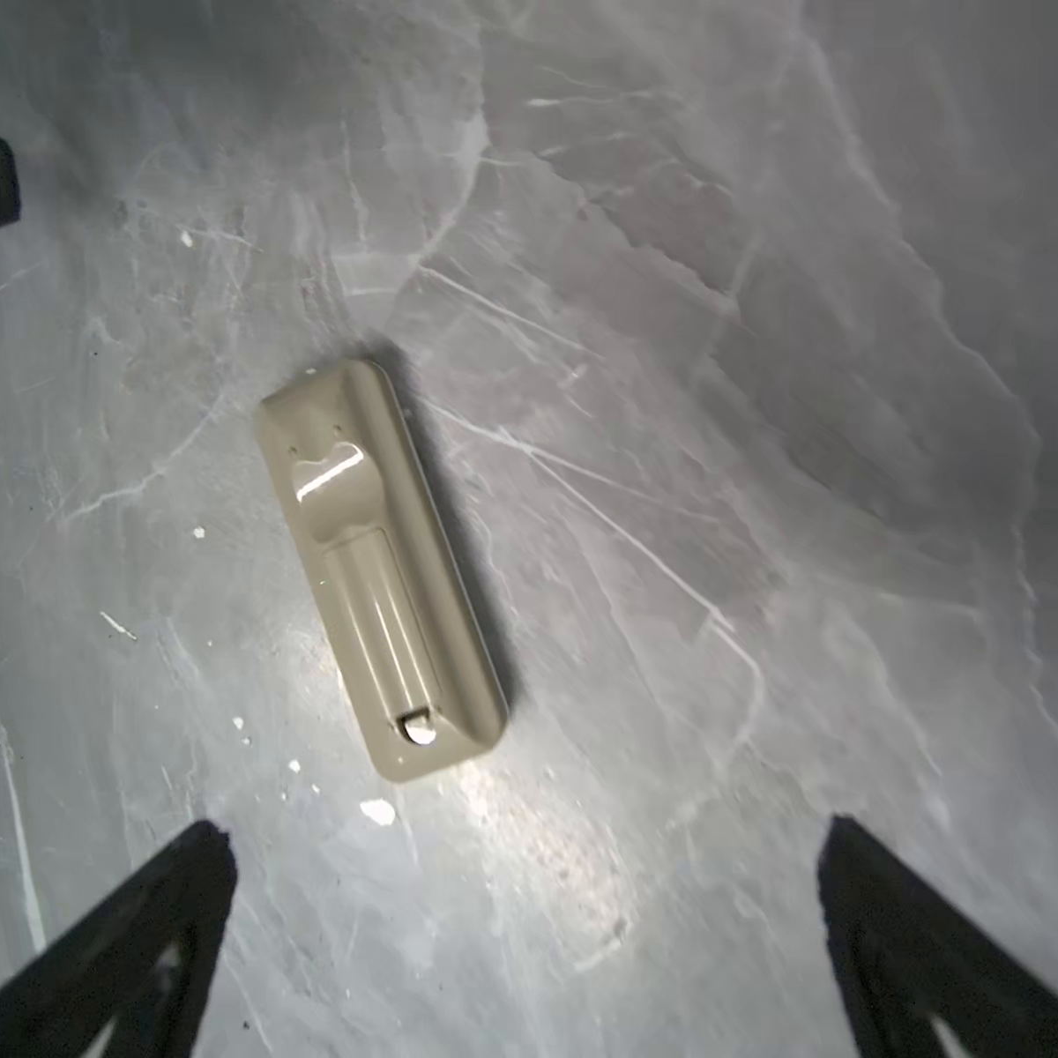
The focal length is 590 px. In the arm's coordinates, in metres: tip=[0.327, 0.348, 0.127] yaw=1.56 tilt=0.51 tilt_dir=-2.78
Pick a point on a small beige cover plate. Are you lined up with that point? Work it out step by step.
Small beige cover plate: at (417, 670)
Where the gripper would land: (576, 667)
Offset right in the picture ~ -0.049 m
Offset up in the picture ~ 0.002 m
Picture right, in the arm's axes = (cos(yaw), sin(yaw)) = (cos(1.56), sin(1.56)) = (0.011, 1.000)
Picture up, in the arm's axes = (-sin(yaw), cos(yaw)) = (-1.000, 0.011)
Move = offset right * picture right + offset up * picture up = -0.049 * (0.011, 1.000) + 0.002 * (-1.000, 0.011) = (-0.003, -0.049) m
Target = tip + move = (0.327, 0.348) + (-0.003, -0.049) = (0.324, 0.299) m
Distance to move = sqrt((-0.003)**2 + (-0.049)**2) = 0.049 m
Lined up (within 0.02 m)? 0.049 >= 0.02, so no
